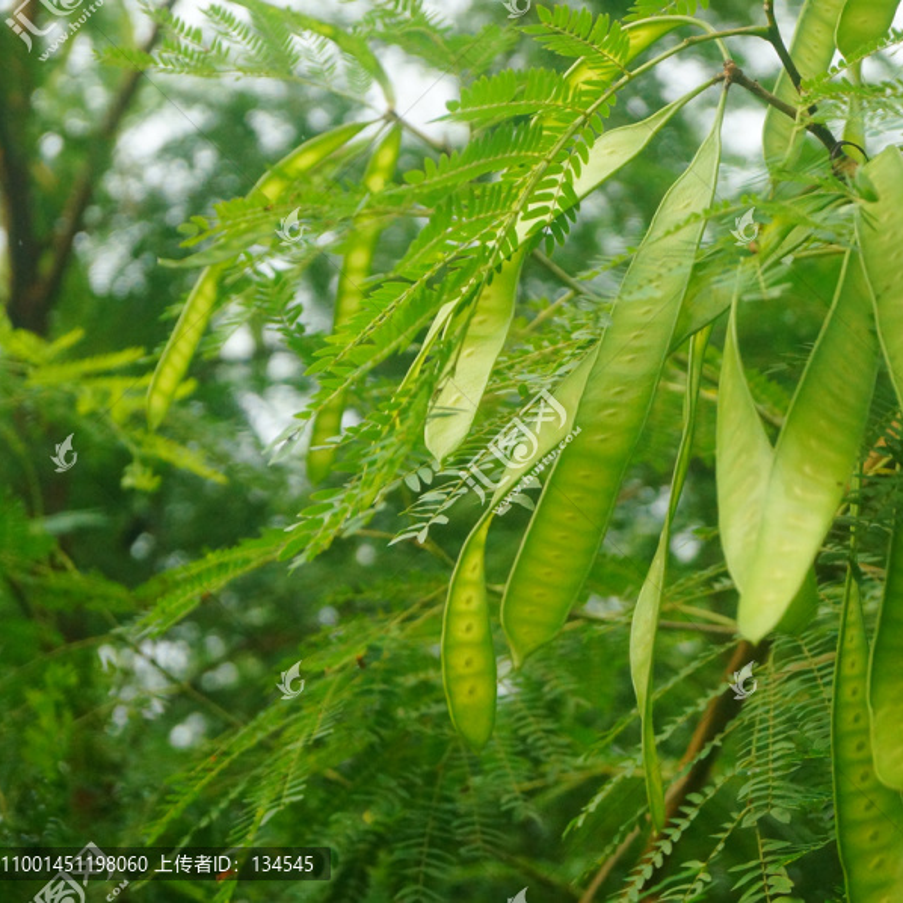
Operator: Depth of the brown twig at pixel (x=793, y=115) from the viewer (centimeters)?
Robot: about 36.0cm
